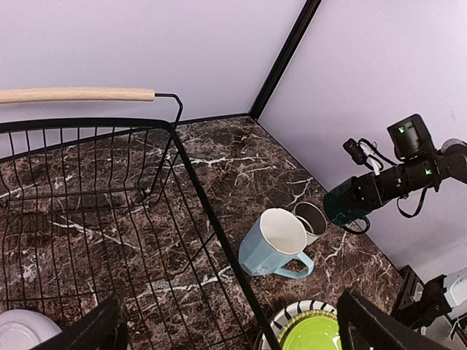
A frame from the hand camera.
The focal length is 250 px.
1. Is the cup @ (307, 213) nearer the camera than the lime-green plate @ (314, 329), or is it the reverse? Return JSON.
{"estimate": "lime-green plate"}
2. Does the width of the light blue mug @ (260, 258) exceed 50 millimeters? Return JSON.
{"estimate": true}
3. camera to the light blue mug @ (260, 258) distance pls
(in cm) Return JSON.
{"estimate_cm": 35.6}
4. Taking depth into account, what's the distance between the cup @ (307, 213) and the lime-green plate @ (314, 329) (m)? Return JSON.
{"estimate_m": 0.230}
